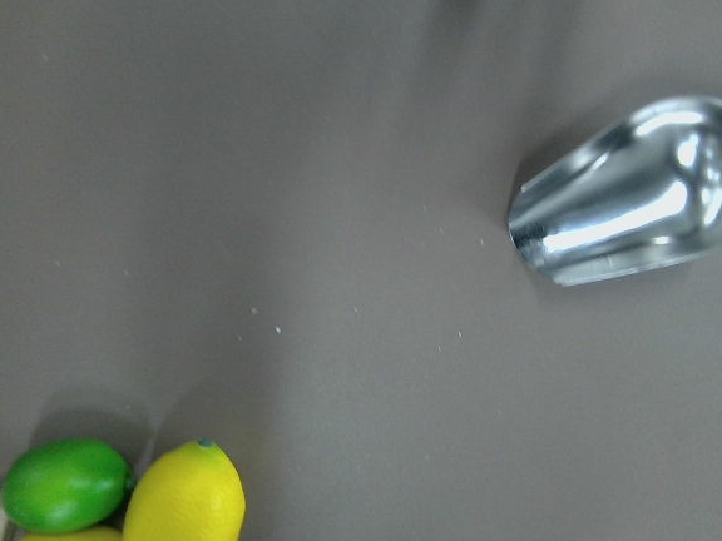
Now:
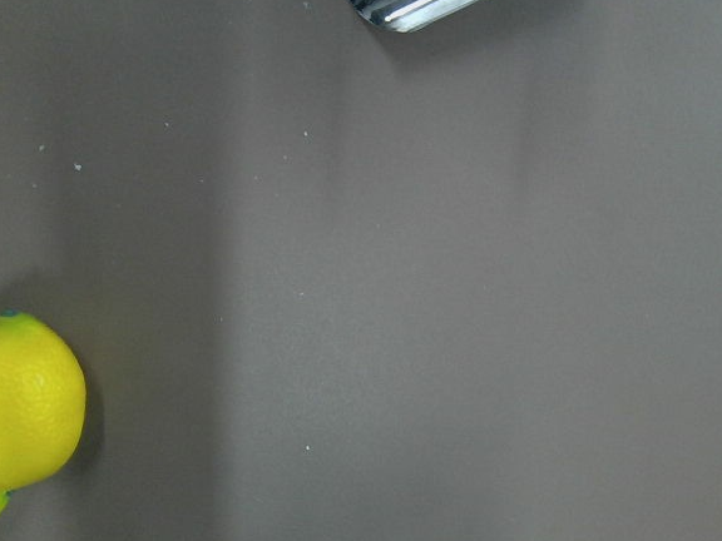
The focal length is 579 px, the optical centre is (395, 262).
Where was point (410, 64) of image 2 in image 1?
[550, 298]
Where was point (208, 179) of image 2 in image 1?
[377, 356]
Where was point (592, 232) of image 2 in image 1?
[663, 448]
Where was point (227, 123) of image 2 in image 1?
[402, 317]
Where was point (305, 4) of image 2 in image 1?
[482, 242]
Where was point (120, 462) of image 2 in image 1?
out of view
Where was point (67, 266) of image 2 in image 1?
[246, 403]
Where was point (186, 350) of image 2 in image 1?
[322, 487]
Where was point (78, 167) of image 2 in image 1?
[278, 329]
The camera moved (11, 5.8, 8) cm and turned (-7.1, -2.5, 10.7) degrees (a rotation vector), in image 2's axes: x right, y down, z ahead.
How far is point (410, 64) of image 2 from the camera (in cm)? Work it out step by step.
Match in image 1: (550, 298)
Lens distortion: small
Corrected for the turn = (550, 298) rotated by (7.1, 2.5, -10.7) degrees = (575, 194)
Parallax in x = 575 - 410 = 165 px
Pixels from centre = 575 - 395 = 180 px
Depth = (focal length * move right - pixels from centre * move ahead) / parallax = (579 * 11 - 180 * 8) / 165 = (6369 - 1440) / 165 = 4929 / 165 = 29.9 cm
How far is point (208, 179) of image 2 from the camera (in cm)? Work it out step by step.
Match in image 1: (377, 356)
Lens distortion: small
Corrected for the turn = (377, 356) rotated by (7.1, 2.5, -10.7) degrees = (413, 283)
Parallax in x = 413 - 208 = 205 px
Pixels from centre = 413 - 395 = 18 px
Depth = (focal length * move right - pixels from centre * move ahead) / parallax = (579 * 11 - 18 * 8) / 205 = (6369 - 144) / 205 = 6225 / 205 = 30.4 cm
